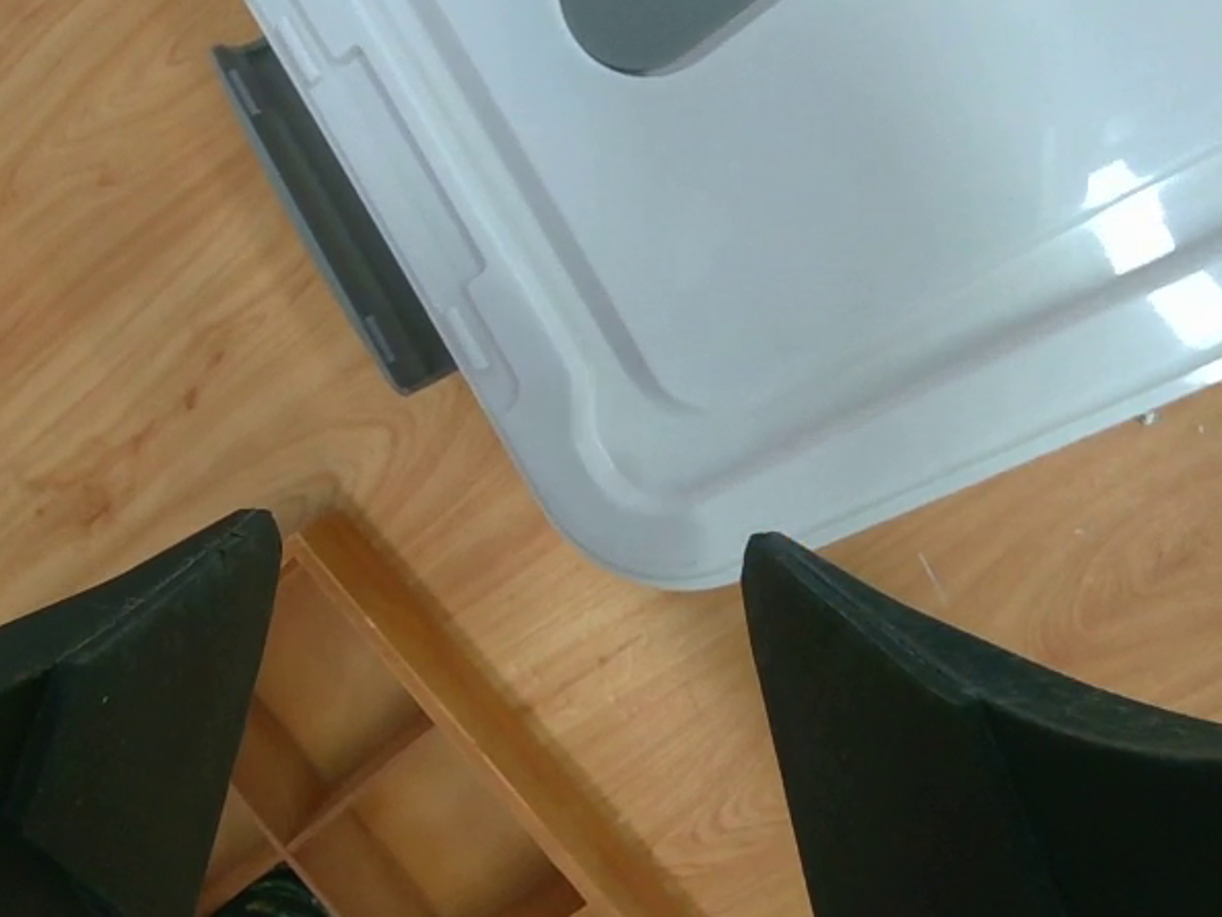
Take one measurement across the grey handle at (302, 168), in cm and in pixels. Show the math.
Real span ≈ 10.4 cm
Opposite edges: (231, 45), (428, 386)
Span in the image = sqrt((428 - 231)^2 + (386 - 45)^2) = 394 px
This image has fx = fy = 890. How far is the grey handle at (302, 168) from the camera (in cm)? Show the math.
Depth = focal length * real span / span in the image = 890 * 10.4 / 394 = 23.5 cm
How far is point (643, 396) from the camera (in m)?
0.199
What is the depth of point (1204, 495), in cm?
31.7
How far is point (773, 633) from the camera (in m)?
0.130
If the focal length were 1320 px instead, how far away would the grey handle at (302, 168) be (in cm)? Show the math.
Depth = focal length * real span / span in the image = 1320 * 10.4 / 394 = 34.8 cm
